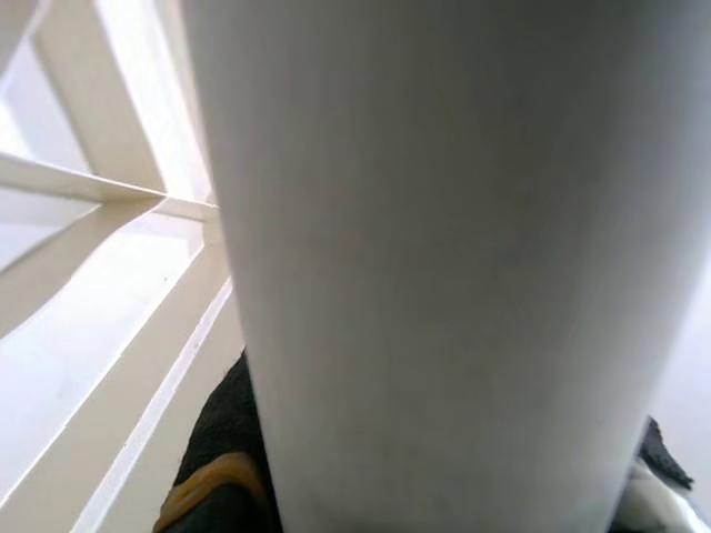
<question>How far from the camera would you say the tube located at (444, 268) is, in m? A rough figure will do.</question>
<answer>0.05</answer>
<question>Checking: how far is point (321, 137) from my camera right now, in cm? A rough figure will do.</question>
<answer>5</answer>
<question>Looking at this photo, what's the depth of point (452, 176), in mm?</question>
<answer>46</answer>
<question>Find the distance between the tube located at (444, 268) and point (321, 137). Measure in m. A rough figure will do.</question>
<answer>0.02</answer>
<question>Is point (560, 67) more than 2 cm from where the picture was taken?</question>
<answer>yes</answer>
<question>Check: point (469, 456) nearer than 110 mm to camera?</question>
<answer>yes</answer>
